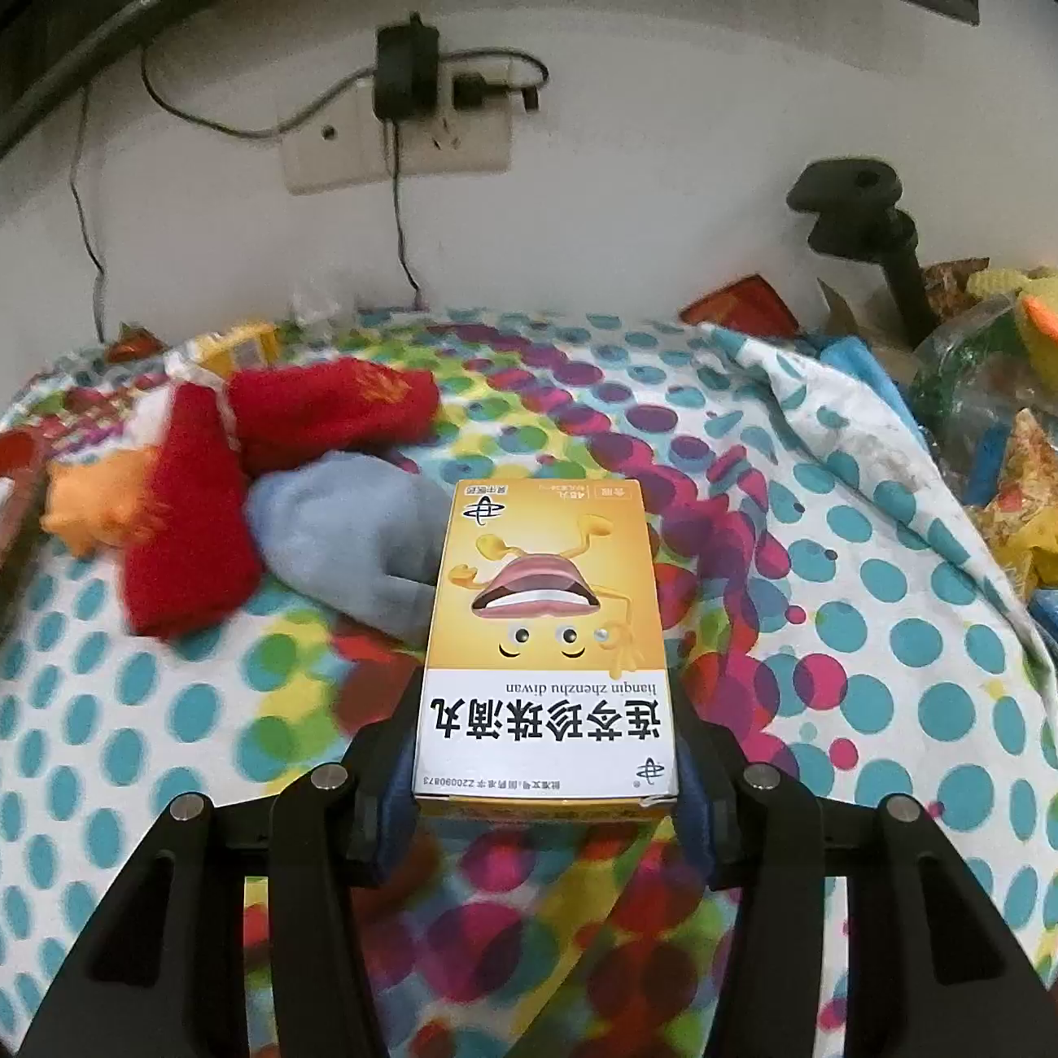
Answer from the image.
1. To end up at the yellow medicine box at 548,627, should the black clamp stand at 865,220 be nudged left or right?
left
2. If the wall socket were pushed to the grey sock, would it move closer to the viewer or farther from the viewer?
closer
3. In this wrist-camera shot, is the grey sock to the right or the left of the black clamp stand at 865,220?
left
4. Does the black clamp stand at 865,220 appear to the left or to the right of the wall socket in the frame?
right
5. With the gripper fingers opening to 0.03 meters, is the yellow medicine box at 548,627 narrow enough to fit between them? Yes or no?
No
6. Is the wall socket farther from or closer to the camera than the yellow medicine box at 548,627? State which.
farther
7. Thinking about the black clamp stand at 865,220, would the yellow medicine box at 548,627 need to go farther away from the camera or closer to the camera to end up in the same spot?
farther
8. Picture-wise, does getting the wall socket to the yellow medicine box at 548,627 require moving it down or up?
down
